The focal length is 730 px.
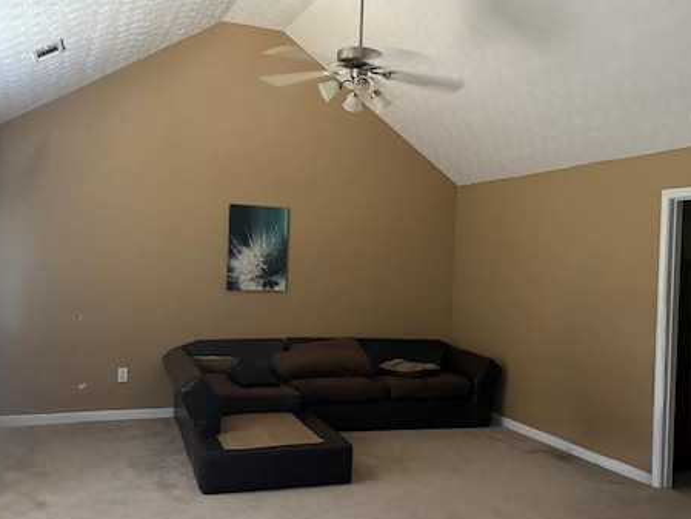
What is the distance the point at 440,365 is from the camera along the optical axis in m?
6.96

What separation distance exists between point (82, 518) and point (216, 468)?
2.49 ft

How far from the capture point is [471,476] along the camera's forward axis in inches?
193

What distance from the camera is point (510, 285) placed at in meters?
6.49

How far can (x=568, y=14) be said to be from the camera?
4.14 m

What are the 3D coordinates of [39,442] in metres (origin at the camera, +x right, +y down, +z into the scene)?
(-2.24, 1.34, 5.58)

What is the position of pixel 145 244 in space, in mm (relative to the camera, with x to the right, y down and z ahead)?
(-1710, -132, 6460)

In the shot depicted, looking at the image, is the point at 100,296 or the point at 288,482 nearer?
the point at 288,482

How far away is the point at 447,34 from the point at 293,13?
174cm

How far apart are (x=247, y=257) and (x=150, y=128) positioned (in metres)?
1.39

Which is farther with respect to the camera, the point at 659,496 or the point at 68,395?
the point at 68,395

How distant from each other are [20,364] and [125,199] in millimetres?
1565

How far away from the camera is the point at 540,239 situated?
6064 millimetres

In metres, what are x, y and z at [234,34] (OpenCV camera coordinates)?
(-0.98, -2.01, 6.67)

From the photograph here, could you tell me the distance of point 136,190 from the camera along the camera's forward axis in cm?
643

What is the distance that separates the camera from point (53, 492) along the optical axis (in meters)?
4.48

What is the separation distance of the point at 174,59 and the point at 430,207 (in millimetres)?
2764

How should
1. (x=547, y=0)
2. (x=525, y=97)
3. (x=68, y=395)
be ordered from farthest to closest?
(x=68, y=395), (x=525, y=97), (x=547, y=0)

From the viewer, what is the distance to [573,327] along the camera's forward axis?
5.63 metres

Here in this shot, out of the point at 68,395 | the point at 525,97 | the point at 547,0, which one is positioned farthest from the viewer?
the point at 68,395

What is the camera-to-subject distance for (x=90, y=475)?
4.82m

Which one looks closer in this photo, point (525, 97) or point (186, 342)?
point (525, 97)

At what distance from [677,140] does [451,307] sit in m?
3.27
